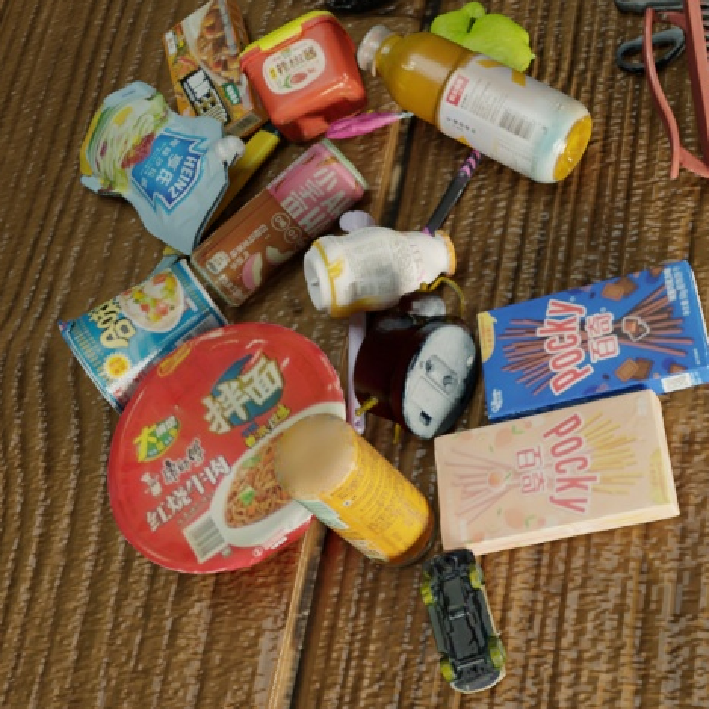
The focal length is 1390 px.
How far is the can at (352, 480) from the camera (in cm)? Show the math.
Opposite edges: (287, 429), (422, 555)
Physical size ≈ 12.2 cm
Apparent size = √((422 - 287)² + (555 - 429)²) = 185 px
Distance = focal length × physical size / apparent size = 1390 × 12.2 / 185 = 91.7 cm
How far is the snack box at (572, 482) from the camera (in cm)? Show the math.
Opposite edges: (438, 496), (669, 451)
Physical size ≈ 15.8 cm
Apparent size = √((669 - 438)² + (496 - 451)²) = 235 px
Distance = focal length × physical size / apparent size = 1390 × 15.8 / 235 = 93.5 cm
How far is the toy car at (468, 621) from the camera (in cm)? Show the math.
Opposite edges: (445, 552), (480, 691)
Physical size ≈ 9.3 cm
Apparent size = √((480 - 445)² + (691 - 552)²) = 143 px
Distance = focal length × physical size / apparent size = 1390 × 9.3 / 143 = 90.4 cm
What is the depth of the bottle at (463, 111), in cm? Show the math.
Opposite edges: (361, 42), (584, 153)
Physical size ≈ 19.2 cm
Apparent size = √((584 - 361)² + (153 - 42)²) = 249 px
Distance = focal length × physical size / apparent size = 1390 × 19.2 / 249 = 107.2 cm
